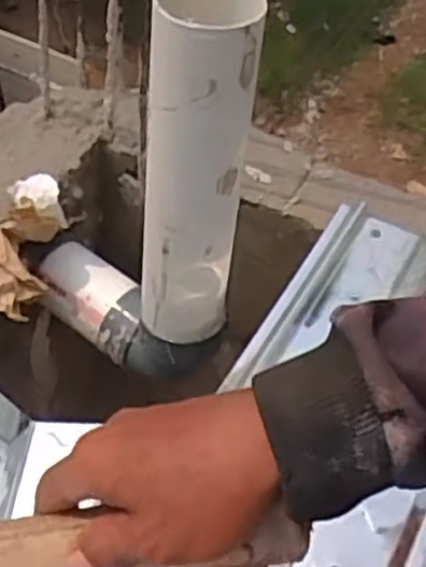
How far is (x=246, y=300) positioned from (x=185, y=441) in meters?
0.572

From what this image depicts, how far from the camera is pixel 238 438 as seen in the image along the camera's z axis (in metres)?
0.313

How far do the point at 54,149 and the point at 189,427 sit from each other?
1.857ft

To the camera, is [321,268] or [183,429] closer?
[183,429]

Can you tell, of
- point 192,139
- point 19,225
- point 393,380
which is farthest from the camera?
point 19,225

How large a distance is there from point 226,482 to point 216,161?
319 mm

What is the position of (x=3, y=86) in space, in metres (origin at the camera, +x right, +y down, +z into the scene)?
(-0.260, -0.245, 0.992)

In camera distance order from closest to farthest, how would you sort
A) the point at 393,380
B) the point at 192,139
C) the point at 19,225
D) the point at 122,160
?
1. the point at 393,380
2. the point at 192,139
3. the point at 19,225
4. the point at 122,160

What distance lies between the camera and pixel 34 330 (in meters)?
0.976

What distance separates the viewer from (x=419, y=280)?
0.743 m

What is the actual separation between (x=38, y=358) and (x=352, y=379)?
29.47 inches

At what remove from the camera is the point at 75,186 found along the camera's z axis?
81.6 cm

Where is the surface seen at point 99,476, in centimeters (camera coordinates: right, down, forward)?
(-4.6, 7.9, 33.1)

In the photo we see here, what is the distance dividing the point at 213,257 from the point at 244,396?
332 millimetres

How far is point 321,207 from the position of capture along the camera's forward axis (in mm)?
802

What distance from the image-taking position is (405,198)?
0.817 meters

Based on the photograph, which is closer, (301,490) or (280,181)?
(301,490)

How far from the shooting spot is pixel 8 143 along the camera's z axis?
2.741 feet

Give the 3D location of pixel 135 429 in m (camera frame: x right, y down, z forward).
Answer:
(-0.032, 0.060, 0.332)

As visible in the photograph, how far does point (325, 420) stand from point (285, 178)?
54.5 cm

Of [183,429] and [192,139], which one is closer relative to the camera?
[183,429]

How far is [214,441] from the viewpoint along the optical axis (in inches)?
12.38

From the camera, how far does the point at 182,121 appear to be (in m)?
0.551
